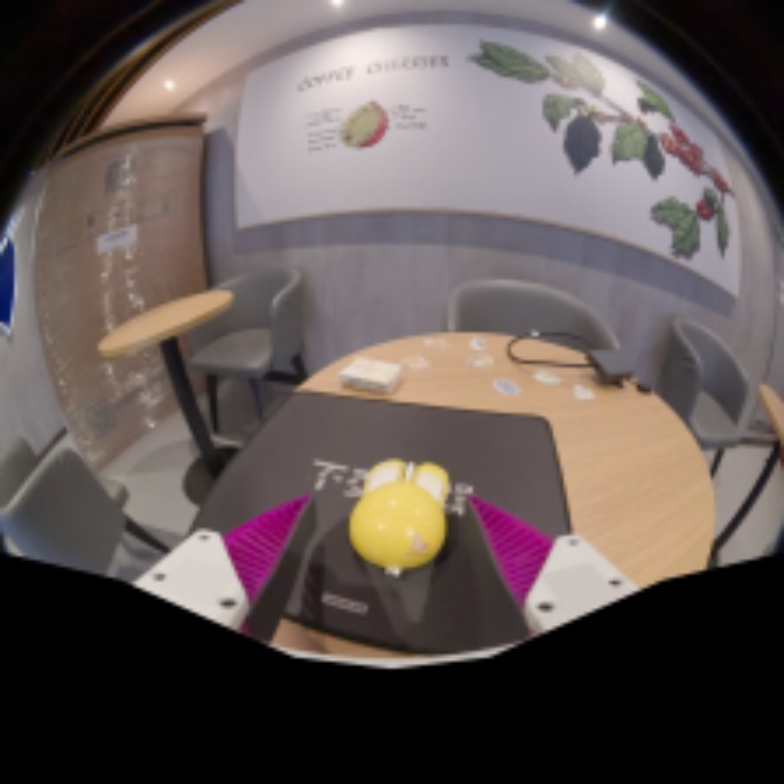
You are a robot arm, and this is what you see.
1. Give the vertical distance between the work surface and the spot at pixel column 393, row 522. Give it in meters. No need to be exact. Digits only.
0.05
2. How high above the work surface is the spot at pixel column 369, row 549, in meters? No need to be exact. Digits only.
0.03
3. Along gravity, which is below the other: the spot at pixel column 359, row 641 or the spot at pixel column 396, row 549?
spot at pixel column 359, row 641
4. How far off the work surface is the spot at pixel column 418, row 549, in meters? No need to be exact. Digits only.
0.03
